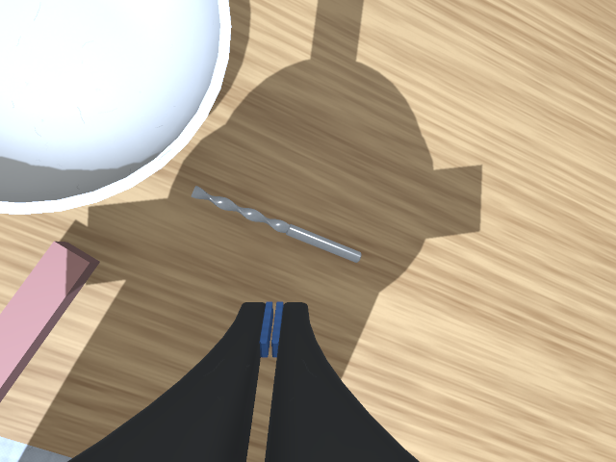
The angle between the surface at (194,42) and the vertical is 44°.
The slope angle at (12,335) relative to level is 0°.
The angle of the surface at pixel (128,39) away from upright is 90°.
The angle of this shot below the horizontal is 79°.
